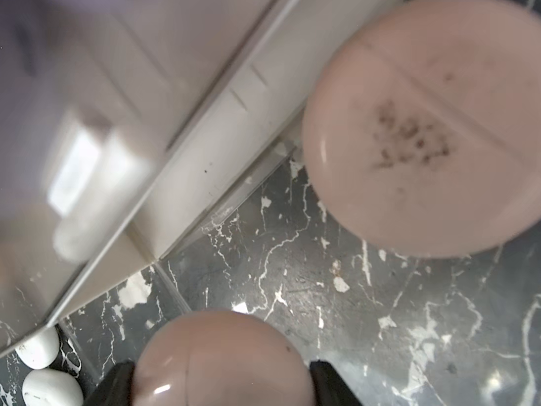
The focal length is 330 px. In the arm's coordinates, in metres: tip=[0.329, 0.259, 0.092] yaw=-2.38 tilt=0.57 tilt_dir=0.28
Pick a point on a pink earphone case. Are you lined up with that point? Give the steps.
Pink earphone case: pixel (220, 397)
Going straight down, the gripper lands at: (224, 377)
Error right in the image ≈ 0.009 m
Error up in the image ≈ 0.011 m (measured parallel to the ground, though from here the point appears below the landing spot)
Image right, in the arm's axes = (cos(yaw), sin(yaw)) = (cos(-2.38), sin(-2.38)) = (-0.724, -0.690)
Image up, in the arm's axes = (-sin(yaw), cos(yaw)) = (0.690, -0.724)
Move = error right × image right + error up × image up = 0.009 × (-0.724, -0.690) + 0.011 × (0.690, -0.724) = (0.001, -0.014) m
Target = tip + move = (0.329, 0.259) + (0.001, -0.014) = (0.330, 0.245) m
Distance to move = √(0.001² + (-0.014)²) = 0.014 m
Lined up (within 0.02 m)? 0.014 < 0.02, so yes
